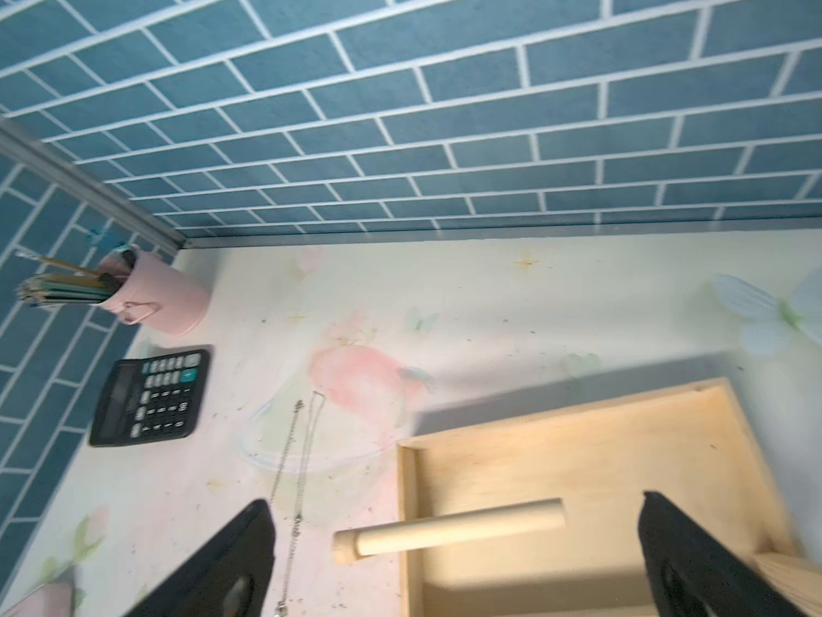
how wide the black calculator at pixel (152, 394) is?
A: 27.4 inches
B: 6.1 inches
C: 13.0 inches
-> B
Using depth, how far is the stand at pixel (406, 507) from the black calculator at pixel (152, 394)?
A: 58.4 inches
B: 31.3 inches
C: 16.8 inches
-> C
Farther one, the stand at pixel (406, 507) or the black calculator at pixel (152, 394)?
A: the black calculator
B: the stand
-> A
